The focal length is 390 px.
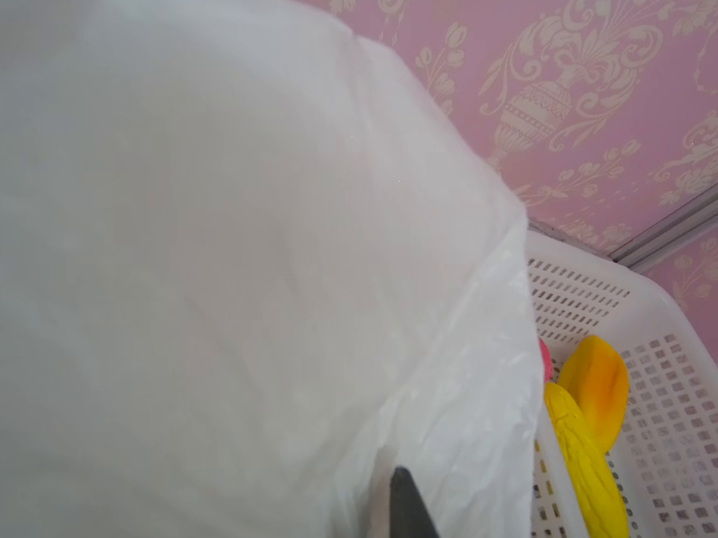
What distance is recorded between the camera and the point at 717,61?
0.45m

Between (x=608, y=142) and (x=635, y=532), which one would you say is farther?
(x=608, y=142)

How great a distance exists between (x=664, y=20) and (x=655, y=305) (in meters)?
0.29

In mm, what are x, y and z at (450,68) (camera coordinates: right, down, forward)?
(107, -222, 461)

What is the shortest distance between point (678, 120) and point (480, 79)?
0.883ft

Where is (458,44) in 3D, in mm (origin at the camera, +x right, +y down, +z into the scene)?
(112, -238, 442)

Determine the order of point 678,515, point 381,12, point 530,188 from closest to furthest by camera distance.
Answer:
point 678,515
point 381,12
point 530,188

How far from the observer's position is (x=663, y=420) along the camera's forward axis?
14.76 inches

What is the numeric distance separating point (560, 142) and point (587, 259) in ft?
0.77

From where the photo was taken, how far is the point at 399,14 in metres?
0.42

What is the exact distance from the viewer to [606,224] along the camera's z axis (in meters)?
0.64

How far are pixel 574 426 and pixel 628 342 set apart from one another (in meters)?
0.16

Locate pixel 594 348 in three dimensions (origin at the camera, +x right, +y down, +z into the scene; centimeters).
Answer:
(23.2, 7.4, 38.9)

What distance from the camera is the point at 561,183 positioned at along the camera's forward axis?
1.907 ft

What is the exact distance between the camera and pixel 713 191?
1.885 feet

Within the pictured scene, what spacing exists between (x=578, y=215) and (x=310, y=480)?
63.1cm

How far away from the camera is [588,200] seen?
60.6 cm

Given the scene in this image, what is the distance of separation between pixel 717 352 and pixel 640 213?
0.21 m

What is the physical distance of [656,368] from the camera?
1.283ft

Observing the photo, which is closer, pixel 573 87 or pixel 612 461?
pixel 612 461

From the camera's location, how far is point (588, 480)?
0.29 m

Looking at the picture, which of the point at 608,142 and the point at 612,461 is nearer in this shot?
the point at 612,461

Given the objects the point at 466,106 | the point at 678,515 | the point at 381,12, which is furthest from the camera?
the point at 466,106
